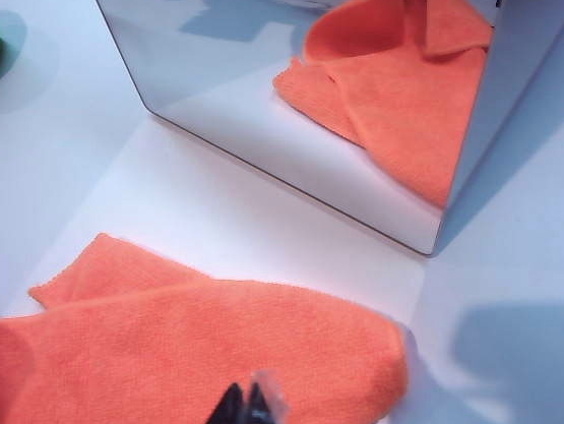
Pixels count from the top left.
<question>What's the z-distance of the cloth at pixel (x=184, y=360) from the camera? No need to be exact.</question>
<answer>215 mm</answer>
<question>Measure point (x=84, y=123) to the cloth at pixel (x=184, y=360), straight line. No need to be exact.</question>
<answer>179 mm</answer>
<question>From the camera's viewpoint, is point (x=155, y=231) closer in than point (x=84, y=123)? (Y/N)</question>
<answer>Y</answer>
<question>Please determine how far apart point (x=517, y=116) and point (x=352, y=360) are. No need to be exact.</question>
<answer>142 mm</answer>
